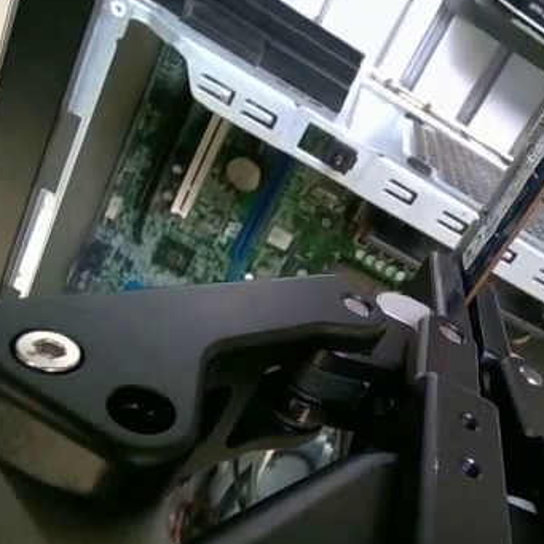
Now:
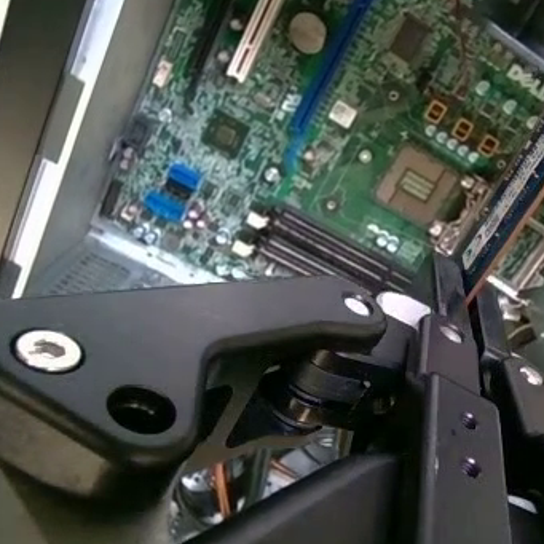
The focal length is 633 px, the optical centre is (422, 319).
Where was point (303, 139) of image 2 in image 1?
[244, 261]
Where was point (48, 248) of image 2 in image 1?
hidden
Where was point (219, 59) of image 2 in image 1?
[164, 198]
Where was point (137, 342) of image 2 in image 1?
on the gripper
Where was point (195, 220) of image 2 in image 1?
hidden
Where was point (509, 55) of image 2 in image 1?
hidden
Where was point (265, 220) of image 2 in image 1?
hidden
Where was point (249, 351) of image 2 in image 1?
on the gripper
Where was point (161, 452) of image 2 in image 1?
on the gripper
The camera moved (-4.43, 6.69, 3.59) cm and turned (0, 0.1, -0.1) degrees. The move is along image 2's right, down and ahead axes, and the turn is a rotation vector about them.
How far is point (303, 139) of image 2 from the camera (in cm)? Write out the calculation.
In image 1: (244, 261)
Lens distortion: small
Without the rotation = (244, 261) rotated by (0, -0.1, 0.1) degrees = (243, 261)
Shift in y = 261 - 139 = 122 px
Pixels from centre = 261 - 319 = -58 px
Depth = (focal length * move down - pixels from centre * move ahead) / shift = (633 * 6.69 - (-58) * 3.59) / 122 = (4234.77 - (-208.22)) / 122 = 4442.99 / 122 = 36.4 cm
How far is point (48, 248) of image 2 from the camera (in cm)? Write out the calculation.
In image 1: hidden, so can't triangulate
Depth by eye ~ 33.6 cm
